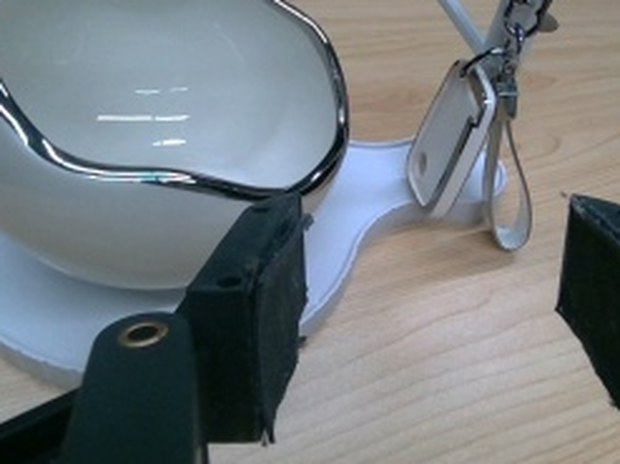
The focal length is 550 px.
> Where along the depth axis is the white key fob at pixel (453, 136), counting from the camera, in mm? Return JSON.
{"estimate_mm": 234}
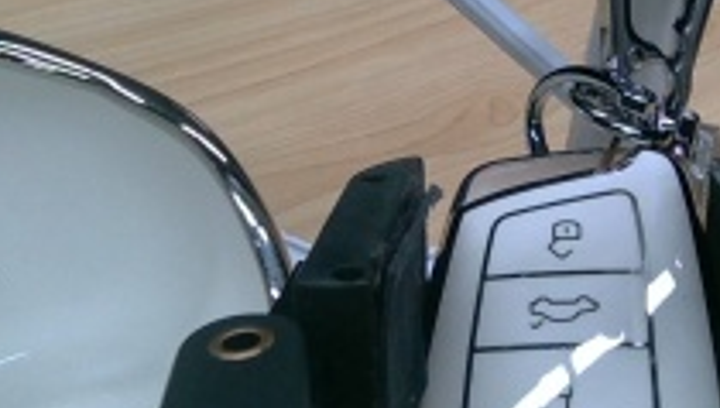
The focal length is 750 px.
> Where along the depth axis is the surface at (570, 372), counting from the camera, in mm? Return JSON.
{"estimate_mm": 84}
